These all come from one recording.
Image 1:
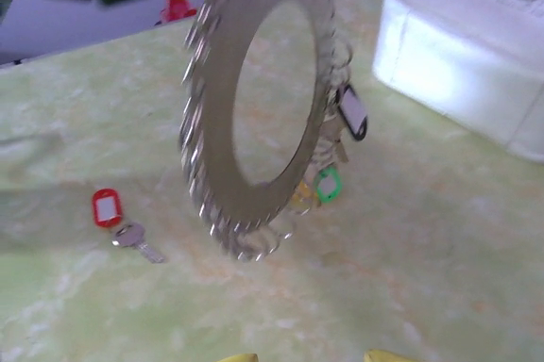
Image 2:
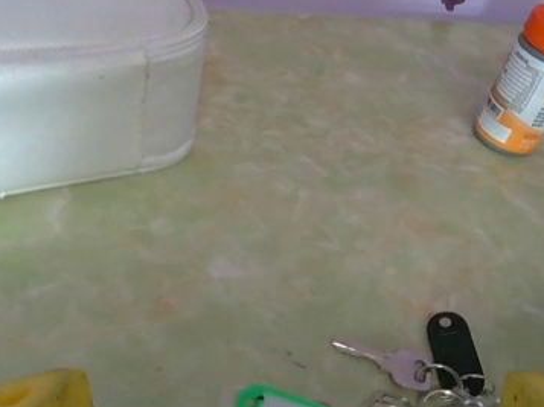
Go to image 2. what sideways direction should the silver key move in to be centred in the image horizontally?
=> left
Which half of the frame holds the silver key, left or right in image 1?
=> left
